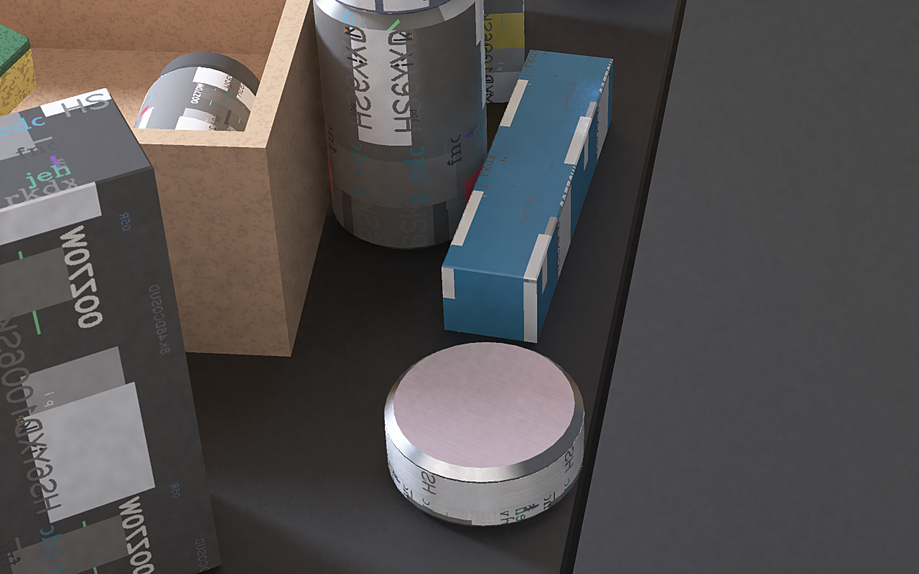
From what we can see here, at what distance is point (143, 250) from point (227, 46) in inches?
16.58

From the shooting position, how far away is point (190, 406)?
71.1 centimetres

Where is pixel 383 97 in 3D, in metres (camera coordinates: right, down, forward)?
(-0.035, -0.087, 0.861)

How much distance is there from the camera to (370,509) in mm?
792

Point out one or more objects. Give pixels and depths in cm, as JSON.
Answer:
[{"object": "can", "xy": [484, 434], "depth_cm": 77.5}]

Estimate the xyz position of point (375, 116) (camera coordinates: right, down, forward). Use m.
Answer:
(-0.039, -0.080, 0.869)

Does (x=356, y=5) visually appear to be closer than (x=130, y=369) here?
No

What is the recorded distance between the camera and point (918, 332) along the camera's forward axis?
1905 millimetres

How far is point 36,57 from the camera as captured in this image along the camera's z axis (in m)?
1.066

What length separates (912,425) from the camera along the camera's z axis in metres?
1.803

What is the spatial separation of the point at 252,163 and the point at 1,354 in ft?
0.576

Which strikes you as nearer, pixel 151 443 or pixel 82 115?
pixel 82 115

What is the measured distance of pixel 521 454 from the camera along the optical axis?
76.6cm

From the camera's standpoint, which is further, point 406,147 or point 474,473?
point 406,147

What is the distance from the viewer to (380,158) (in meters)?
0.884

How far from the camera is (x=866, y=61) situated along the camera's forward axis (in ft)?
7.504

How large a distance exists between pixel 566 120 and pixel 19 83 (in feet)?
0.902
